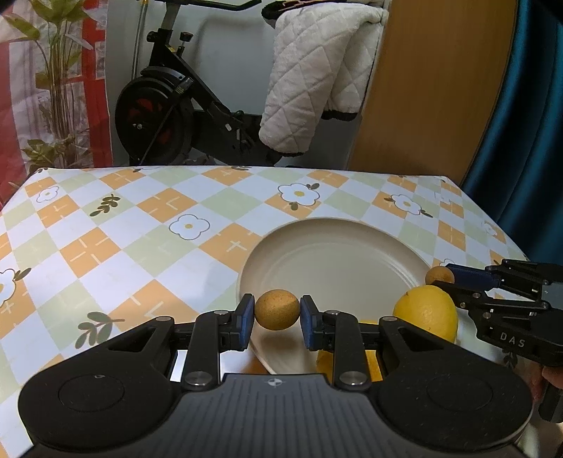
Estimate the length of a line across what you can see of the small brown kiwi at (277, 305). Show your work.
Real span ≈ 2.4 cm
Edges: (277, 289), (277, 330)
Span in the image = 330 - 289 = 41 px
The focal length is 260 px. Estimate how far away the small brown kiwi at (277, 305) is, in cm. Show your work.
Depth = focal length * real span / span in the image = 260 * 2.4 / 41 = 15.2 cm
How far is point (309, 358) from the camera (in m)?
0.177
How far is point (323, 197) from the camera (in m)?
0.358
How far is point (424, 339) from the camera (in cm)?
7.6
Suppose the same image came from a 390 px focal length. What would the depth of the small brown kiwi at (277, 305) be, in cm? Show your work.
Depth = focal length * real span / span in the image = 390 * 2.4 / 41 = 22.8 cm
